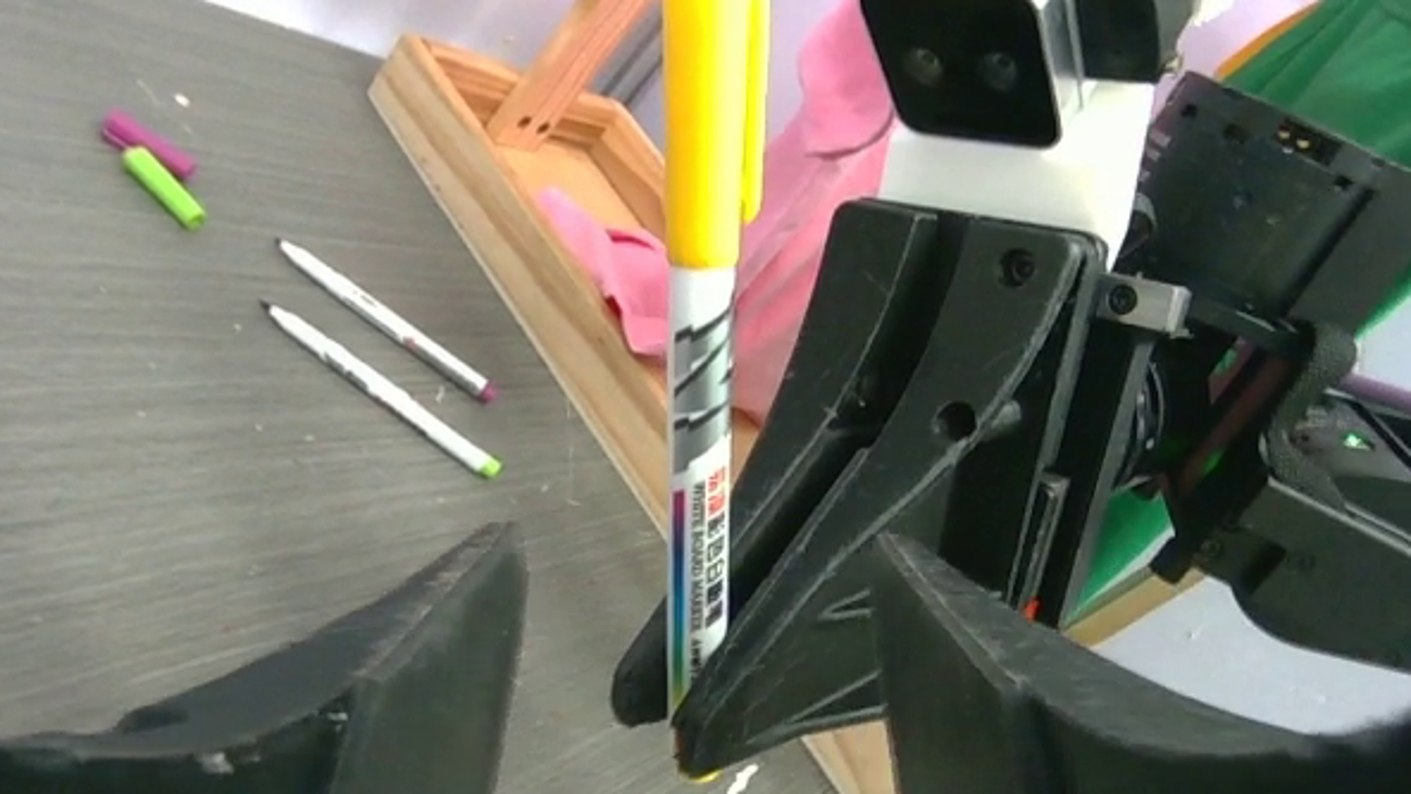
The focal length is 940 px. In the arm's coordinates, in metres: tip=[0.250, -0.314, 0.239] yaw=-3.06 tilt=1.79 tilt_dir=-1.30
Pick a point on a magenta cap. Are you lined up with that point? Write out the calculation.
Magenta cap: pixel (122, 129)
Spot straight below the gripper: (685, 557)
Error right in the image ~ -0.195 m
Error up in the image ~ 0.328 m
Image right, in the arm's axes = (cos(yaw), sin(yaw)) = (cos(-3.06), sin(-3.06)) = (-0.997, -0.082)
Image up, in the arm's axes = (-sin(yaw), cos(yaw)) = (0.082, -0.997)
Move = error right * image right + error up * image up = -0.195 * (-0.997, -0.082) + 0.328 * (0.082, -0.997) = (0.221, -0.311) m
New position = tip + move = (0.250, -0.314) + (0.221, -0.311) = (0.471, -0.625) m
Distance to move = sqrt(0.221**2 + (-0.311)**2) = 0.382 m
Lined up (within 0.02 m)? 0.382 >= 0.02, so no
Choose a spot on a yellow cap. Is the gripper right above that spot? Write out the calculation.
Yellow cap: pixel (716, 8)
Spot straight below the gripper: (685, 557)
Error right in the image ~ -0.047 m, ignoring height (the point only appears right of the landing spot because of the viewpoint)
Error up in the image ~ 0.018 m
Image right, in the arm's axes = (cos(yaw), sin(yaw)) = (cos(-3.06), sin(-3.06)) = (-0.997, -0.082)
Image up, in the arm's axes = (-sin(yaw), cos(yaw)) = (0.082, -0.997)
Move = error right * image right + error up * image up = -0.047 * (-0.997, -0.082) + 0.018 * (0.082, -0.997) = (0.048, -0.014) m
New position = tip + move = (0.250, -0.314) + (0.048, -0.014) = (0.298, -0.328) m
Distance to move = sqrt(0.048**2 + (-0.014)**2) = 0.050 m
Lined up (within 0.02 m)? 0.050 >= 0.02, so no
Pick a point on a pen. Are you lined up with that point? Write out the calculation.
Pen: pixel (399, 401)
Spot straight below the gripper: (685, 557)
Error right in the image ~ -0.024 m
Error up in the image ~ 0.268 m
Image right, in the arm's axes = (cos(yaw), sin(yaw)) = (cos(-3.06), sin(-3.06)) = (-0.997, -0.082)
Image up, in the arm's axes = (-sin(yaw), cos(yaw)) = (0.082, -0.997)
Move = error right * image right + error up * image up = -0.024 * (-0.997, -0.082) + 0.268 * (0.082, -0.997) = (0.046, -0.265) m
New position = tip + move = (0.250, -0.314) + (0.046, -0.265) = (0.296, -0.579) m
Distance to move = sqrt(0.046**2 + (-0.265)**2) = 0.269 m
Lined up (within 0.02 m)? 0.269 >= 0.02, so no
